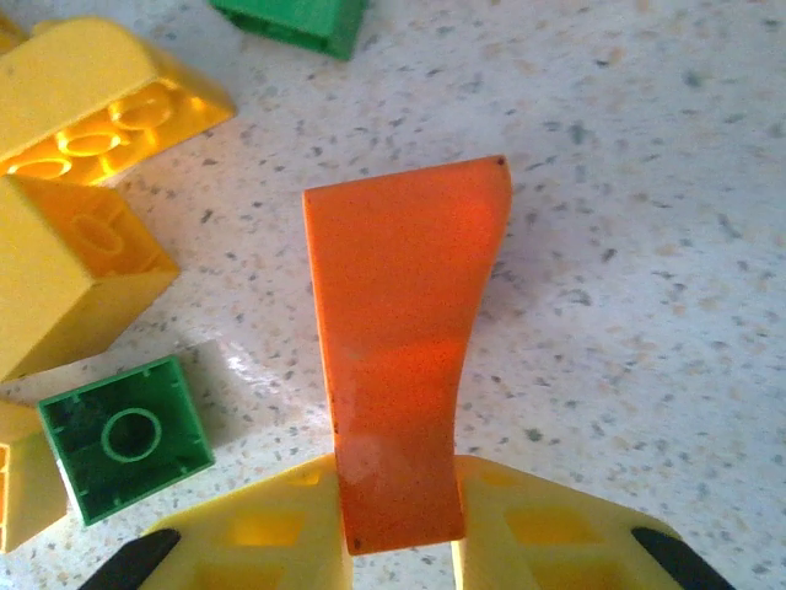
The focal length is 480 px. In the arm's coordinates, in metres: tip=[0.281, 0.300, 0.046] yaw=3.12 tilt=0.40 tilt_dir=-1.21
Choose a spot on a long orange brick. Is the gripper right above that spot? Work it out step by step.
Long orange brick: at (405, 357)
Spot straight below the gripper: (401, 478)
Gap right in the image ≈ 0.003 m
Gap up in the image ≈ 0.026 m
Image right, in the arm's axes = (cos(yaw), sin(yaw)) = (cos(3.12), sin(3.12)) = (-1.000, 0.022)
Image up, in the arm's axes = (-sin(yaw), cos(yaw)) = (-0.022, -1.000)
Move = gap right * image right + gap up * image up = 0.003 * (-1.000, 0.022) + 0.026 * (-0.022, -1.000) = (-0.004, -0.026) m
Goal = tip + move = (0.281, 0.300) + (-0.004, -0.026) = (0.277, 0.274) m
Distance to move = sqrt((-0.004)^2 + (-0.026)^2) = 0.026 m
Lined up (within 0.02 m)? 0.026 >= 0.02, so no
